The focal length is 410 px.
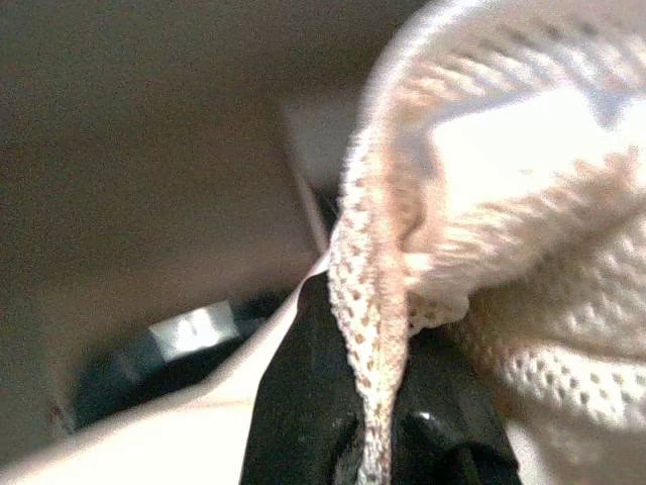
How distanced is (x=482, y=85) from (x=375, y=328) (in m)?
0.041

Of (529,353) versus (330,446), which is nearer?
(330,446)

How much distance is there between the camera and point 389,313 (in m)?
0.059

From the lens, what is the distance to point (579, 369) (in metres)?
0.072

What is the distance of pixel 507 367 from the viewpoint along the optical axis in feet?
0.253

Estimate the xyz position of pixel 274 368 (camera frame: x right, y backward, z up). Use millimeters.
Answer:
(-8, -62, -19)

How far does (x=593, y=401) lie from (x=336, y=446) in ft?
0.158

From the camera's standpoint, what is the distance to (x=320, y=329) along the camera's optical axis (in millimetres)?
63

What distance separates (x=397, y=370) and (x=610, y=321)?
3.6 cm

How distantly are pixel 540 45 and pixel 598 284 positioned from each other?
1.51 inches

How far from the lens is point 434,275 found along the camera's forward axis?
2.40 inches

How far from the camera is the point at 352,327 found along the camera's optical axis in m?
0.061

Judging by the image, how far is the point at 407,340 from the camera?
0.201 feet

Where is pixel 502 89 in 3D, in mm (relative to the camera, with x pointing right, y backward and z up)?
(27, -64, 24)

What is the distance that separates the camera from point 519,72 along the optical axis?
6.4 cm

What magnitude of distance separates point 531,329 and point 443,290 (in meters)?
0.025

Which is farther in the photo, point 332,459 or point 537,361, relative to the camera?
point 537,361

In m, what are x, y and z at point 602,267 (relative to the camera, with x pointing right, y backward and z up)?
(0.042, -0.063, -0.004)

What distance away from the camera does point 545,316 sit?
2.83 inches
